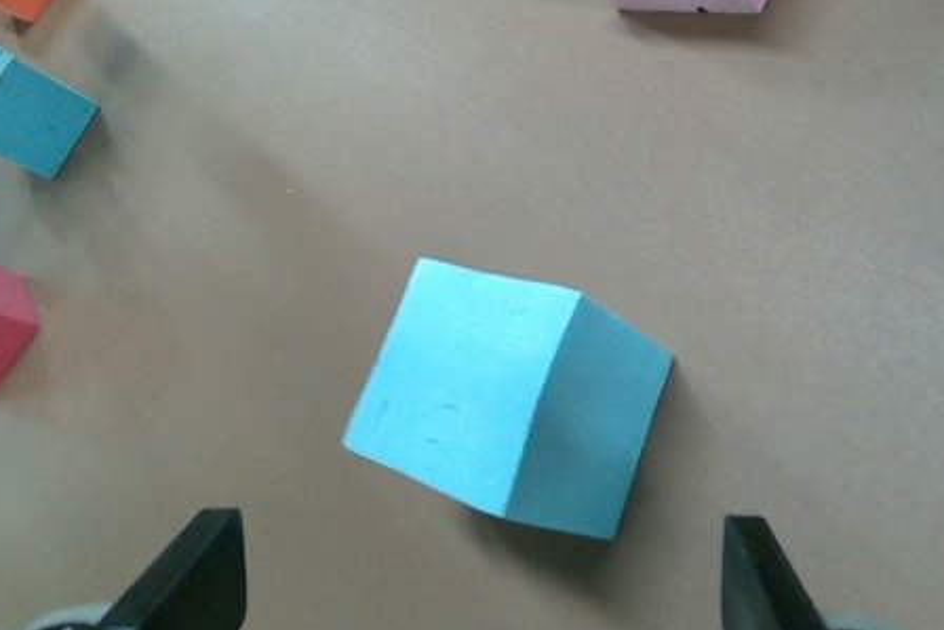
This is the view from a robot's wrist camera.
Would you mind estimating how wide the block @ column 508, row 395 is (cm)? 8.3 cm.
